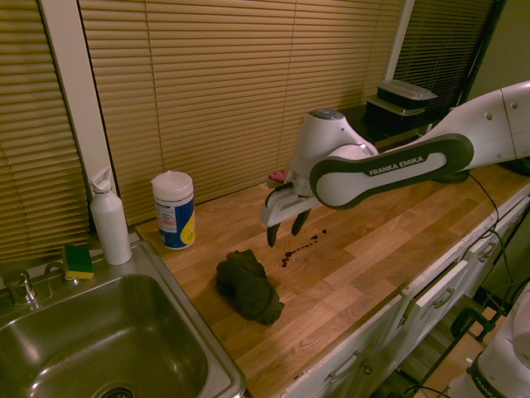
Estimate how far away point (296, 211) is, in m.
0.77
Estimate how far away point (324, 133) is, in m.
0.63
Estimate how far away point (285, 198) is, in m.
0.70
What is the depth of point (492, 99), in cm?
48.7
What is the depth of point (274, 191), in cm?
68.9
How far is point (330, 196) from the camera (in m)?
0.58
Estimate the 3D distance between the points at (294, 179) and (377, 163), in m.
0.21
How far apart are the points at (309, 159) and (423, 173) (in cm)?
22.4
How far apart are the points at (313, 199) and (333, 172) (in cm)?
23.2
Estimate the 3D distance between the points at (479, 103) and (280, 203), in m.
0.39
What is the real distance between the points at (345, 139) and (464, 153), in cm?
21.2
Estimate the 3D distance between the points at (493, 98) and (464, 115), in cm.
4.4
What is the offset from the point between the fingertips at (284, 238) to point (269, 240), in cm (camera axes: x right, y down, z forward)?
-3.9, 0.3, -3.1
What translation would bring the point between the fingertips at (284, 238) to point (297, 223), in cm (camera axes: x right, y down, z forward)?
3.5, -3.8, 0.6
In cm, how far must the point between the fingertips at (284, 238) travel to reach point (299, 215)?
7.0
